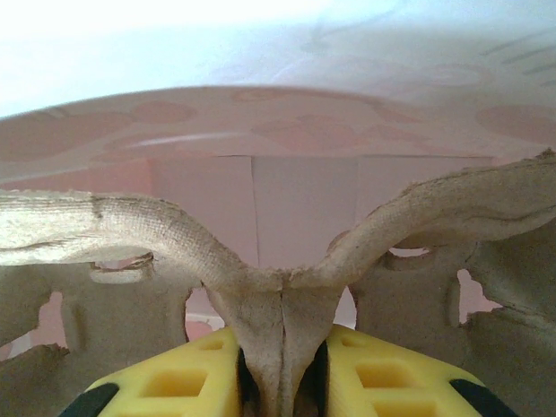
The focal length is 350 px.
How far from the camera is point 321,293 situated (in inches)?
3.02

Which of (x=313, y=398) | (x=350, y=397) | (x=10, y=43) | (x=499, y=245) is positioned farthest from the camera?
(x=10, y=43)

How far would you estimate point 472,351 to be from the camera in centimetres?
11.5

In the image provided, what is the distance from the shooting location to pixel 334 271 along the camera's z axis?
7.3 cm

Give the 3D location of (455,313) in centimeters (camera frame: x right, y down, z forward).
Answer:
(5.7, 3.4, 11.2)

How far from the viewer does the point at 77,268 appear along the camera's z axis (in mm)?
107

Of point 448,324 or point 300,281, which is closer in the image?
point 300,281

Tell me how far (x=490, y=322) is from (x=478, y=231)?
0.043m

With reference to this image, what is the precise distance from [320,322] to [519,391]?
0.272 ft

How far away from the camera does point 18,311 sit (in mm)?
112

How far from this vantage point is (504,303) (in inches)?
4.50

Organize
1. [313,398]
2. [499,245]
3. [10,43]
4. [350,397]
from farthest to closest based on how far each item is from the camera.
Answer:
1. [10,43]
2. [499,245]
3. [313,398]
4. [350,397]

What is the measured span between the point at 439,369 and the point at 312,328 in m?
0.025

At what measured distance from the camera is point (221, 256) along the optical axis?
73mm

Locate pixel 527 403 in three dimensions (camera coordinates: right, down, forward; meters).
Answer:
(0.078, 0.061, 0.109)

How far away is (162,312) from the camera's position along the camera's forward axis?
0.363 ft

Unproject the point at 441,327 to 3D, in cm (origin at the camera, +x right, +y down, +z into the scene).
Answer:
(5.3, 3.9, 11.3)

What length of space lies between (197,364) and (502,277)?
0.099 m

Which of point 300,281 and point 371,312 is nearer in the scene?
point 300,281

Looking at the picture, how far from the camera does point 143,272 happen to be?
0.106m

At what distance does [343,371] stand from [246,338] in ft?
0.066

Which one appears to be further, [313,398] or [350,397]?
[313,398]

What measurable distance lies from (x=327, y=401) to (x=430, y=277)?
5.8 centimetres
